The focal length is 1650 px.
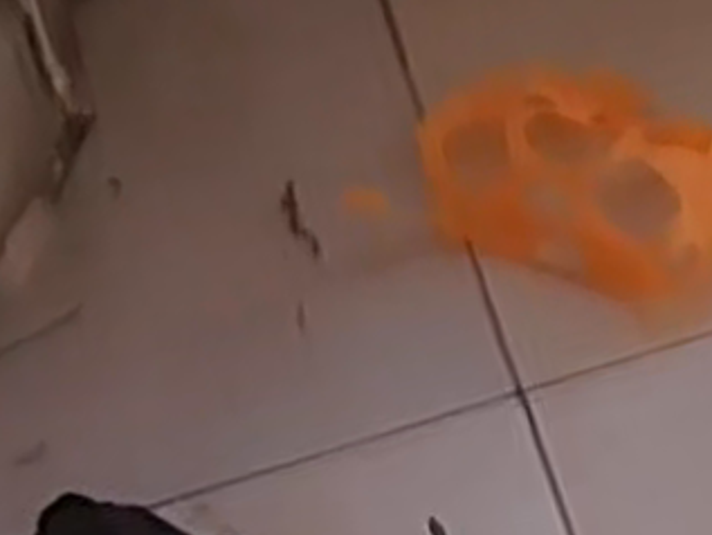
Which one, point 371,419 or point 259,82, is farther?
point 259,82

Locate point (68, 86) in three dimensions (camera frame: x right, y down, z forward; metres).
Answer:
(-0.146, -0.093, 0.874)

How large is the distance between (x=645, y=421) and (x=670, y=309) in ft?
0.180

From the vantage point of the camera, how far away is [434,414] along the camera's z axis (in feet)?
2.597

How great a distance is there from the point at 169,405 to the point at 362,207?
0.443ft

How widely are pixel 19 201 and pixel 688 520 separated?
363 millimetres

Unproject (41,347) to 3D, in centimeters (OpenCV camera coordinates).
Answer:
(-14.8, 3.7, 82.0)

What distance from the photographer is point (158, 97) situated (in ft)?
2.898

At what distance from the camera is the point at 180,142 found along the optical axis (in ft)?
2.849

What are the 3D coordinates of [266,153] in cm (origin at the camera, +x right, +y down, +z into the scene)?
(-4.5, -5.8, 86.0)

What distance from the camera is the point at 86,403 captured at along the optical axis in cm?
80.7

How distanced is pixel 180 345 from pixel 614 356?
0.209m

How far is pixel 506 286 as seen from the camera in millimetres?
811

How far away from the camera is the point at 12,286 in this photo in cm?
83.3

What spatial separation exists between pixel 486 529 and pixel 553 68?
0.246m

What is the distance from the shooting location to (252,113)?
0.872 metres

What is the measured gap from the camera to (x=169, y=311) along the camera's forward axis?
2.700ft

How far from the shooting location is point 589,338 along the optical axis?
0.794 meters

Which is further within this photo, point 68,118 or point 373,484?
point 68,118

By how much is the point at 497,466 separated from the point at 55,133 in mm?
283
